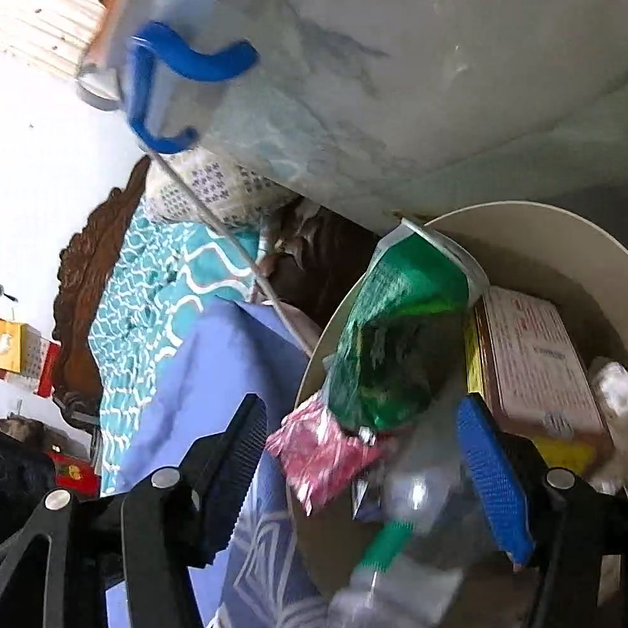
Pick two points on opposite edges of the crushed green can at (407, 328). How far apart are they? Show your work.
Real span ~ 8.8 cm
Endpoints: (368, 430), (440, 247)
Span in pixels = sqrt((440 - 368)**2 + (430 - 247)**2) = 197 px
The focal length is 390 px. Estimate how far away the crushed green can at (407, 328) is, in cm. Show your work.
Depth = focal length * real span / span in pixels = 390 * 8.8 / 197 = 17.4 cm
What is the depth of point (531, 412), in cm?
12.5
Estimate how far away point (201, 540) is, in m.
0.06
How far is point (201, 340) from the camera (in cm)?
45.1
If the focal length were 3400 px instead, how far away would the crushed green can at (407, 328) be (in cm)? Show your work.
Depth = focal length * real span / span in pixels = 3400 * 8.8 / 197 = 151.9 cm
